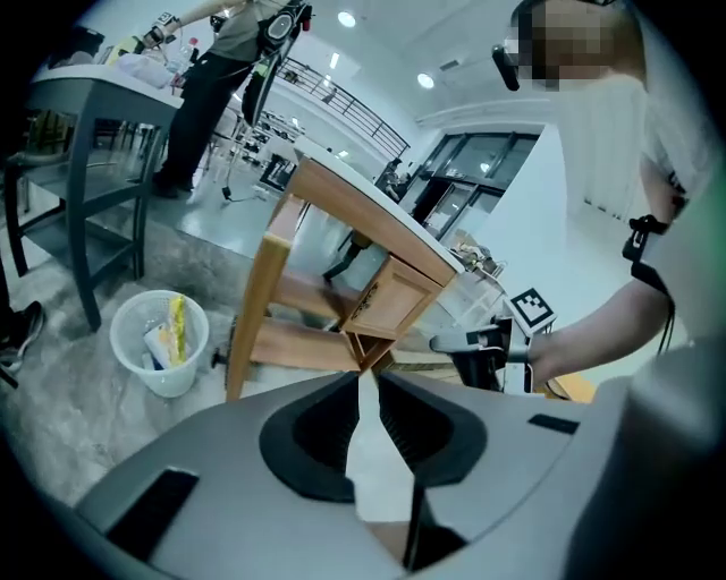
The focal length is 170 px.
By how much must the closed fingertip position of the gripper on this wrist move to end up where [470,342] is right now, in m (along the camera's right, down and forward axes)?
(0.142, 0.023, 0.110)

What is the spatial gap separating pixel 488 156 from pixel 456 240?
9.988 feet

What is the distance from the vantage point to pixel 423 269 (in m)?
0.498

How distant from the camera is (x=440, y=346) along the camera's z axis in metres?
0.244

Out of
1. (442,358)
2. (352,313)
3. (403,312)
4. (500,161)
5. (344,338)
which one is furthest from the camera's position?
(500,161)

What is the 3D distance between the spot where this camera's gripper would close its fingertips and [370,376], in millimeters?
983

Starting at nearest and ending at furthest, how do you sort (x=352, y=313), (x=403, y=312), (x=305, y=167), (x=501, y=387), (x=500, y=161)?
(x=501, y=387) < (x=305, y=167) < (x=352, y=313) < (x=403, y=312) < (x=500, y=161)

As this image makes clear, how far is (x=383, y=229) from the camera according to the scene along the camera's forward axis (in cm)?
38.3

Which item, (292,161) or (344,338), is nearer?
(344,338)

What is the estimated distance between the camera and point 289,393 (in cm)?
7.2

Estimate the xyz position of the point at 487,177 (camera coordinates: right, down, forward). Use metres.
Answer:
(2.779, -2.583, 3.028)

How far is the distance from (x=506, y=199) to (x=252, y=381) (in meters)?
3.968

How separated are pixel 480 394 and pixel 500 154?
17.501 feet

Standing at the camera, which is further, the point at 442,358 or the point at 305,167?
the point at 442,358

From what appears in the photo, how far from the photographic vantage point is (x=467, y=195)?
3.318 m

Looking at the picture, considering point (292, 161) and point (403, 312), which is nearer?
point (403, 312)

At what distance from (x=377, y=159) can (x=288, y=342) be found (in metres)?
6.330

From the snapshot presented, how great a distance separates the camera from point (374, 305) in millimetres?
528

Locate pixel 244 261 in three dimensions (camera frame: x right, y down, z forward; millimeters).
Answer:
(-535, -126, 661)

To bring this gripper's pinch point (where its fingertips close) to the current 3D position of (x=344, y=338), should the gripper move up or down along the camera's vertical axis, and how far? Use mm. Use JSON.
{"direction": "down", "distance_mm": 210}

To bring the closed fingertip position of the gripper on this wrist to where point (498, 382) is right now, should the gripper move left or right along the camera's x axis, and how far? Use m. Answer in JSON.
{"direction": "right", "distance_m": 0.175}

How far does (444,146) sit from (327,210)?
252.39 inches

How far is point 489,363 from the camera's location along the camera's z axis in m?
0.212

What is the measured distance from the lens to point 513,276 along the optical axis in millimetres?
2055

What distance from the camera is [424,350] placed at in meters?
1.210

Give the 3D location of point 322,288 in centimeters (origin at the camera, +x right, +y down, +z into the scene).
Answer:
(-15.6, -0.5, 61.3)

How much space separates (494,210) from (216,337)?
12.697 feet
